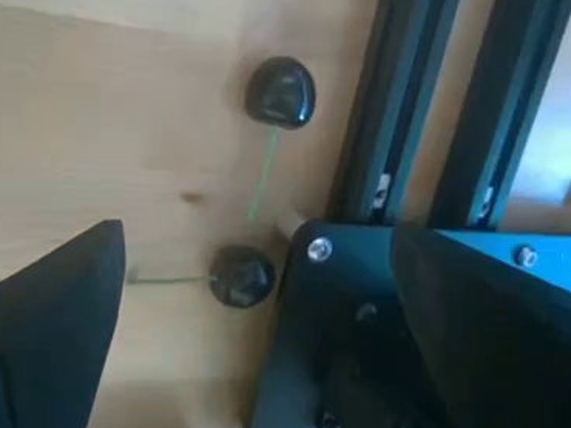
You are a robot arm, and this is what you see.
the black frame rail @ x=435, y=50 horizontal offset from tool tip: 7 cm to the right
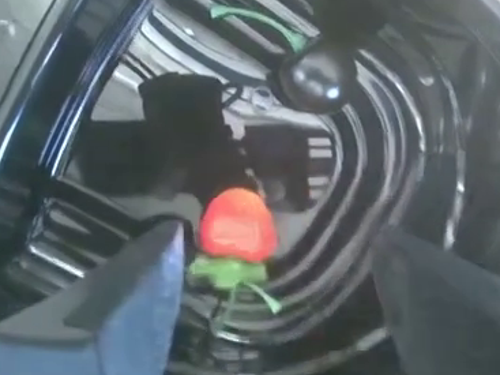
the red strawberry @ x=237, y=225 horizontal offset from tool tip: 1 cm to the left
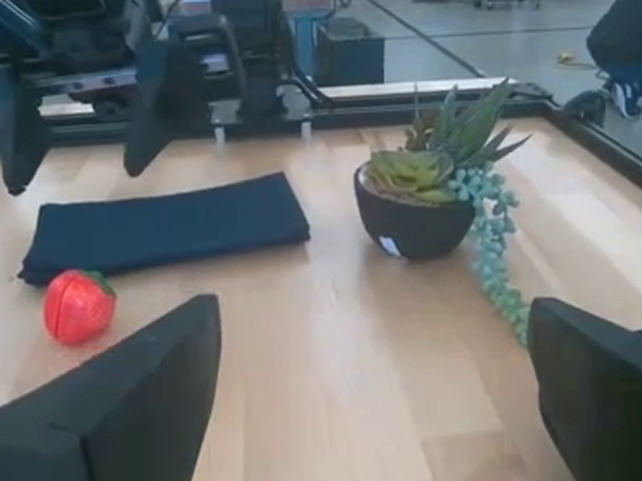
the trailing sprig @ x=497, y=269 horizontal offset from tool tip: 12 cm to the right
